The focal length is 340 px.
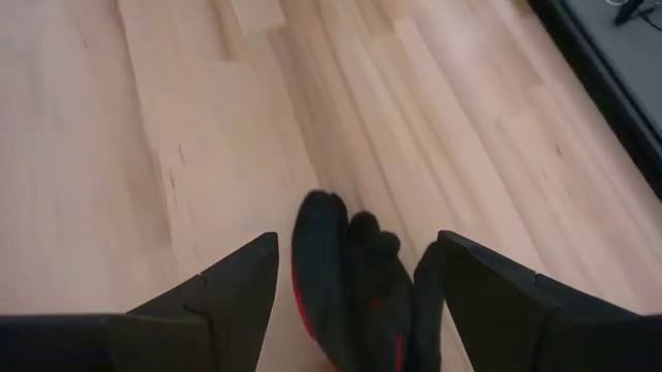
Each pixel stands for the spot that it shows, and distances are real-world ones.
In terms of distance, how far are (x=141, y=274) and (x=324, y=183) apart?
0.455 ft

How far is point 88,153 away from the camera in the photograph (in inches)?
9.47

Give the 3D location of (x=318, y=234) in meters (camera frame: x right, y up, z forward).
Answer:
(-0.006, -0.026, 0.191)

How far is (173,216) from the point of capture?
9.16 inches

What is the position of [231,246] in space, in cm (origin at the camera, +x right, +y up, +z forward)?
(-6.7, -4.1, 23.1)

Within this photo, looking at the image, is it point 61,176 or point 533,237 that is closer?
point 61,176

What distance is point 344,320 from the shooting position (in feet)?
0.59

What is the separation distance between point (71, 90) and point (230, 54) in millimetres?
124

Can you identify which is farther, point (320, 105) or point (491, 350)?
point (320, 105)

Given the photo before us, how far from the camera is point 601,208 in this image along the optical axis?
0.28 meters

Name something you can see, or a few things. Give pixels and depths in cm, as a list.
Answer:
- gloves (347, 274): 19.4 cm

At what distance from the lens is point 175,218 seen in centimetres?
23.3

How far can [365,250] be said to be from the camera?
20.5 centimetres

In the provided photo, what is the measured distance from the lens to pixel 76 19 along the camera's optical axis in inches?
10.89

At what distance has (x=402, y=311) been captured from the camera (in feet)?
0.62

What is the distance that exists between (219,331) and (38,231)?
234 millimetres

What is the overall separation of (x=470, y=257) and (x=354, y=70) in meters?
0.24

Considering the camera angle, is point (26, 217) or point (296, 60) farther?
point (296, 60)
